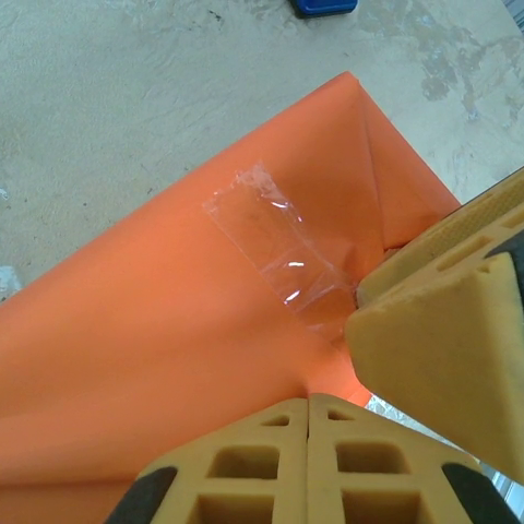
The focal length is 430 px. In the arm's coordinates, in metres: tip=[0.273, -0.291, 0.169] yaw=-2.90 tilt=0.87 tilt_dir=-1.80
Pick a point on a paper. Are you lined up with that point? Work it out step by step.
Paper: pixel (155, 328)
Going straight down, the gripper lands at: (166, 398)
Offset right in the image ≈ -0.034 m
Offset up in the image ≈ 0.016 m
Image right, in the arm's axes = (cos(yaw), sin(yaw)) = (cos(-2.90), sin(-2.90)) = (-0.971, -0.239)
Image up, in the arm's axes = (-sin(yaw), cos(yaw)) = (0.239, -0.971)
Move = offset right * image right + offset up * image up = -0.034 * (-0.971, -0.239) + 0.016 * (0.239, -0.971) = (0.037, -0.007) m
New position = tip + move = (0.273, -0.291) + (0.037, -0.007) = (0.310, -0.298) m
Distance to move = sqrt(0.037^2 + (-0.007)^2) = 0.038 m
Lined up (within 0.02 m)? 0.038 >= 0.02, so no
